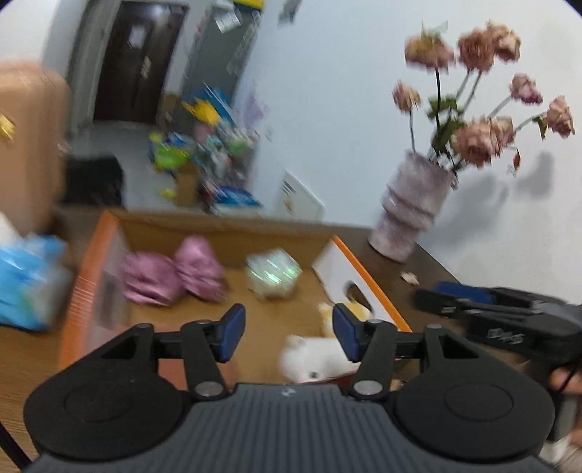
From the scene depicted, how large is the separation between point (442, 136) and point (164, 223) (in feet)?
1.66

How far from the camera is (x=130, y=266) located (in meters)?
0.27

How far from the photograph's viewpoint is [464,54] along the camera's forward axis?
277mm

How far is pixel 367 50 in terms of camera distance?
957 millimetres

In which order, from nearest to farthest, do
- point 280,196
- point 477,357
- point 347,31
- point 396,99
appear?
point 477,357, point 396,99, point 347,31, point 280,196

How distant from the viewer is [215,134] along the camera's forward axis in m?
2.05

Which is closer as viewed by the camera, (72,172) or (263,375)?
(263,375)

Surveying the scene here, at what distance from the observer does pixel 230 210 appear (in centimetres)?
160.4

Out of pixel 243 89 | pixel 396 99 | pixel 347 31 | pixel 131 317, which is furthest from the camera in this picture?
pixel 243 89

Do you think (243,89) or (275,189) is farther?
(243,89)

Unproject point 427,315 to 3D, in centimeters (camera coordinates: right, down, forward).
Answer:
(26.1, 13.8, 45.6)

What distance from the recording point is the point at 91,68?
253.5cm

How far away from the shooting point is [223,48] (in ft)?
7.19

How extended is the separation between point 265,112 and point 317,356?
6.335 feet

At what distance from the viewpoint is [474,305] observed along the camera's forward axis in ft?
0.51

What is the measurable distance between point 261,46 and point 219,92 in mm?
599

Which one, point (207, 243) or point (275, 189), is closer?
point (207, 243)

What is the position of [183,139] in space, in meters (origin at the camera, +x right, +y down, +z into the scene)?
(-1.094, -1.060, 2.504)

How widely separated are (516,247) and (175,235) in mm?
736

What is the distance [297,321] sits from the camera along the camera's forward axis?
1.138 ft

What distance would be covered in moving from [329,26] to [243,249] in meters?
1.50

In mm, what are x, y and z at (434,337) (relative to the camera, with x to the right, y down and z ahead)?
(52, 34, 84)

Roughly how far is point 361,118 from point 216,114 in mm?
1674
